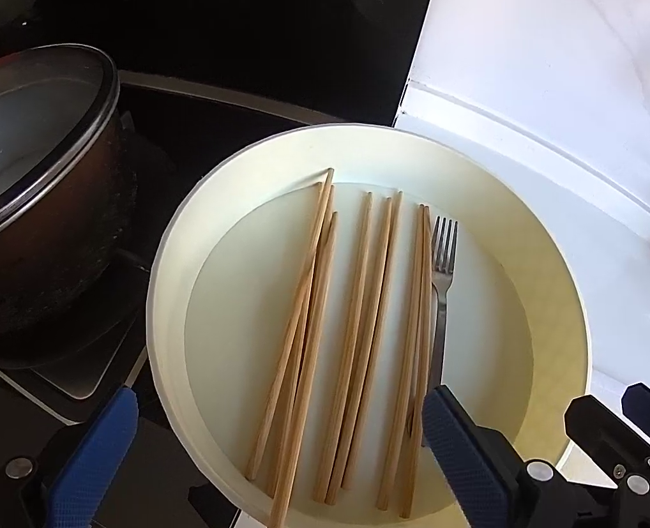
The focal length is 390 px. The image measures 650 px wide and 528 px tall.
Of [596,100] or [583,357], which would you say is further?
[596,100]

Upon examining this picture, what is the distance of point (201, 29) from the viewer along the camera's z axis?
347 mm

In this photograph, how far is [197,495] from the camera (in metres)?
0.209

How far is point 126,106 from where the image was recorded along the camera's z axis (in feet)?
1.278

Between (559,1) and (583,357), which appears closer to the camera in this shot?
(583,357)

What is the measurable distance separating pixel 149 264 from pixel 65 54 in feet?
0.525

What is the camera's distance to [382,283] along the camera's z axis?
0.278 metres

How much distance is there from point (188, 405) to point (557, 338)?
0.257 metres

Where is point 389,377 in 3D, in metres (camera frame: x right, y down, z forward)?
(0.044, 0.073, 0.248)

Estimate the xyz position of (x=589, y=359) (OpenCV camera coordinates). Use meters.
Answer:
(0.179, 0.060, 0.213)

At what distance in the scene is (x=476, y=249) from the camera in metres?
0.313

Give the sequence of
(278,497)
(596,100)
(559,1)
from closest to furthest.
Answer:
(278,497), (559,1), (596,100)

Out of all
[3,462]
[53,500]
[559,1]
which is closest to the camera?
[53,500]

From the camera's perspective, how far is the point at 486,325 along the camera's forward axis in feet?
0.917

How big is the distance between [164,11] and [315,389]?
40.2 cm

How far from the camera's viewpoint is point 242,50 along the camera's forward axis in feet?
1.177

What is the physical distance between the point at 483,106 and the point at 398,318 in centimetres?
29.5

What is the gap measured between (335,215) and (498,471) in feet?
0.806

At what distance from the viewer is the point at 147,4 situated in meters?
0.329

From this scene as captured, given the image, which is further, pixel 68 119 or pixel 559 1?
pixel 559 1

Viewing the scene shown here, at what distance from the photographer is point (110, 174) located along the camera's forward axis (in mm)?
188

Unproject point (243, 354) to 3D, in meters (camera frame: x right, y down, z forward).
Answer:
(-0.051, 0.057, 0.239)

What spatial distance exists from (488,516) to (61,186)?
0.642ft
